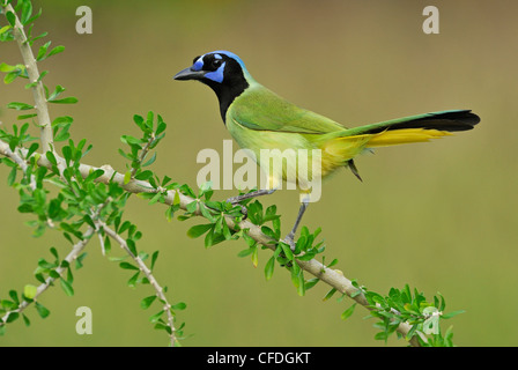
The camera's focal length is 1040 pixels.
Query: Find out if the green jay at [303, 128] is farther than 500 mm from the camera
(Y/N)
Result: Y.
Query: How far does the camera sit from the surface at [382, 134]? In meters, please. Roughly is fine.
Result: I'd estimate 0.89 m.
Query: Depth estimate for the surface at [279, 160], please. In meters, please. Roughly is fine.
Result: It's 0.96 m away.
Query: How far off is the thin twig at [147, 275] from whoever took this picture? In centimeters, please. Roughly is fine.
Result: Somewhere near 75 cm.
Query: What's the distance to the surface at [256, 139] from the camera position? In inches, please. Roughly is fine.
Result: Somewhere near 39 in.
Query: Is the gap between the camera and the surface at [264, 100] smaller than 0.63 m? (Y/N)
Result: N.
